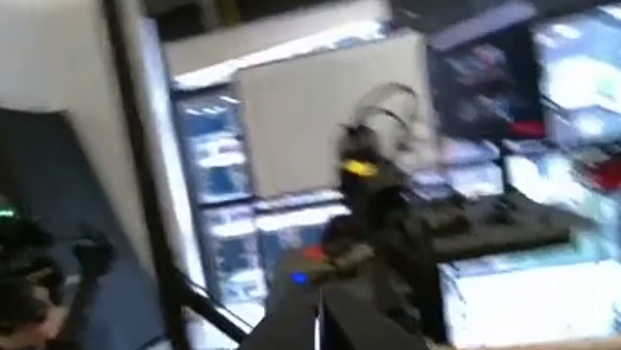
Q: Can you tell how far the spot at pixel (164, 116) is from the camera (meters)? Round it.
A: 3.7 m
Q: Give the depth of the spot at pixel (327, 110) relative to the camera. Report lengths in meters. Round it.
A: 3.5 m
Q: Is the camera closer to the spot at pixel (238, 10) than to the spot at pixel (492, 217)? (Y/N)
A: N
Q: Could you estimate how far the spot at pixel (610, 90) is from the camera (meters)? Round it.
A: 3.5 m
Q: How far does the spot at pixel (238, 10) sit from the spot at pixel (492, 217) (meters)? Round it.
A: 2.5 m
